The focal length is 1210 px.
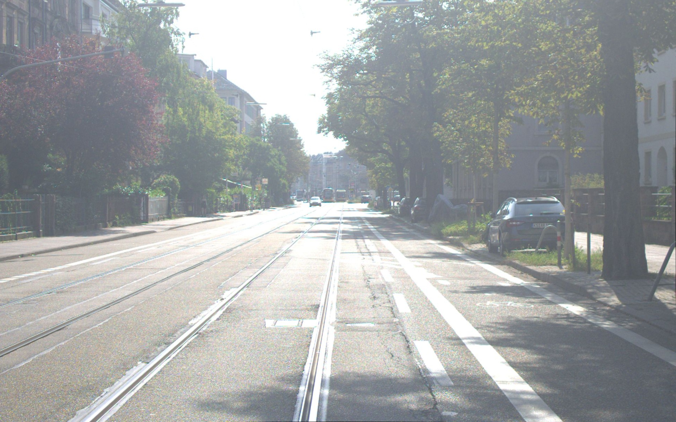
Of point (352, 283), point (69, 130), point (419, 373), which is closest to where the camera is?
point (419, 373)

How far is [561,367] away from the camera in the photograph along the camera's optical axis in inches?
459

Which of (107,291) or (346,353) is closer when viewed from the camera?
(346,353)

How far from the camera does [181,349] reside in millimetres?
13046

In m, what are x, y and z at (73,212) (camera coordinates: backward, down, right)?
(-48.99, 0.22, -10.66)

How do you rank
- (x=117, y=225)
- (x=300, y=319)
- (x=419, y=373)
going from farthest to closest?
(x=117, y=225), (x=300, y=319), (x=419, y=373)

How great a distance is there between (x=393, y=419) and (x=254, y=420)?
1000 millimetres

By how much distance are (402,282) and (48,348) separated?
1109cm

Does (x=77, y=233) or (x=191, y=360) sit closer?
(x=191, y=360)

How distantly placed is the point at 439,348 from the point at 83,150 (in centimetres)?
4143

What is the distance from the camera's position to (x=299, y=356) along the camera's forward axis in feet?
39.9

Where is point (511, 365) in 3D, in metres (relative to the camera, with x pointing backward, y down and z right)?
(-11.58, 1.52, 1.68)

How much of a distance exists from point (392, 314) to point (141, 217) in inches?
1926

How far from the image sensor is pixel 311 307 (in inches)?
696

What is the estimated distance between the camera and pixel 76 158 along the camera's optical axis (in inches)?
2138

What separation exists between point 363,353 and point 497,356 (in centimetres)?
137

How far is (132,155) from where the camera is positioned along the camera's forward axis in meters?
55.0

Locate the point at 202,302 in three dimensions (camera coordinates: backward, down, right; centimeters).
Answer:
(-1868, 147, -207)

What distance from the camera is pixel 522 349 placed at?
1298 centimetres

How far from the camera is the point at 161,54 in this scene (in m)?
74.0

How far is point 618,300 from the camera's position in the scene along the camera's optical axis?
1811cm

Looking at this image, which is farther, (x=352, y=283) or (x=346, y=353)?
(x=352, y=283)

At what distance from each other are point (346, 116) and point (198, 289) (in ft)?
194
